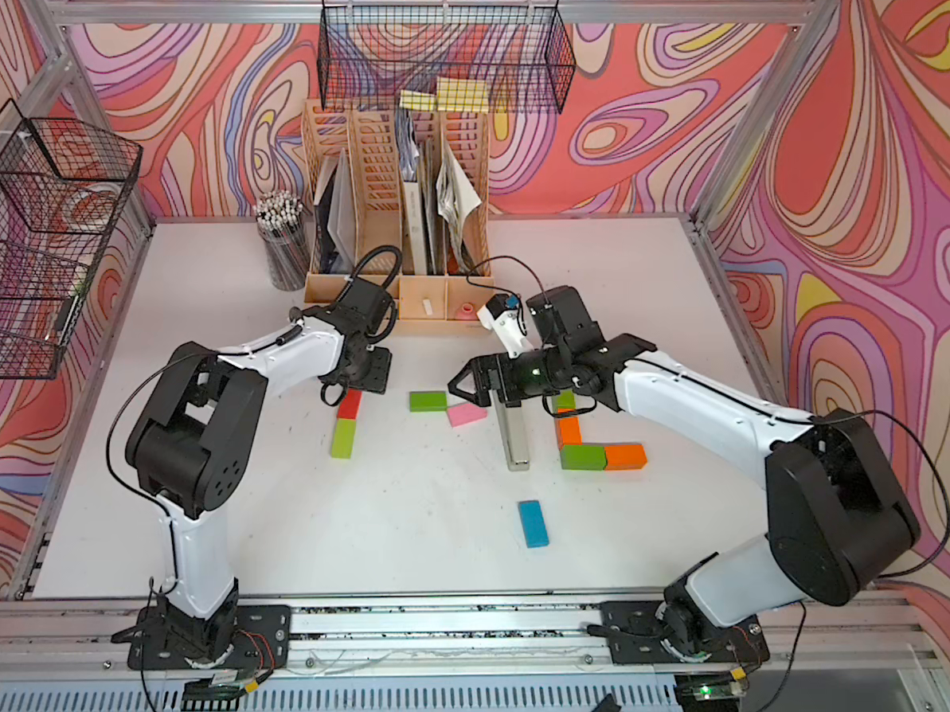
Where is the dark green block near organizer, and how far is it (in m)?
(573, 458), 0.902 m
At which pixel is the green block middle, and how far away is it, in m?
(420, 400), 0.959 m
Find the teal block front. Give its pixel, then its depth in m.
(533, 526), 0.832 m
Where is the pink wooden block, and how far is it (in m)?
(459, 416), 0.940 m
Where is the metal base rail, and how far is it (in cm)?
(495, 649), 74.4 cm
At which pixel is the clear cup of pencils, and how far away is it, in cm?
(283, 221), 97.5 cm
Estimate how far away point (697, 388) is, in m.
0.560
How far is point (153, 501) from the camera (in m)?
0.527
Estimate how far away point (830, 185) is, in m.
0.906
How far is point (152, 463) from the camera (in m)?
0.511
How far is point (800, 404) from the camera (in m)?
0.983
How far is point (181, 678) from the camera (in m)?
0.726
